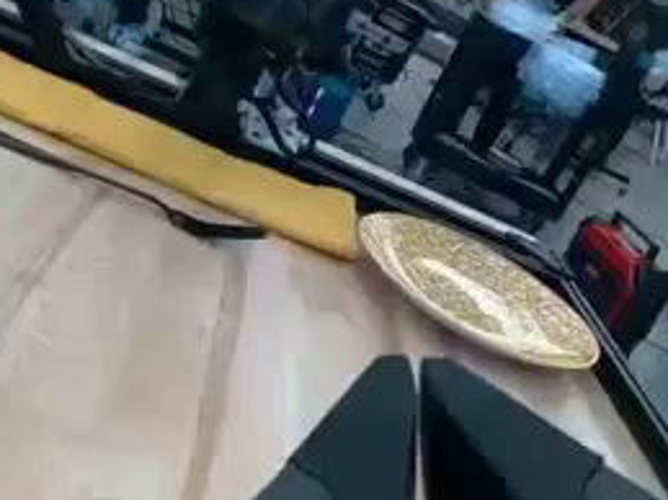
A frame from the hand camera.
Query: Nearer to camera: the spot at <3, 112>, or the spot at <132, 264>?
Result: the spot at <132, 264>
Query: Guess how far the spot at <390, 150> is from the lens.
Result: 149 inches
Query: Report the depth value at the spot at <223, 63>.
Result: 28 inches
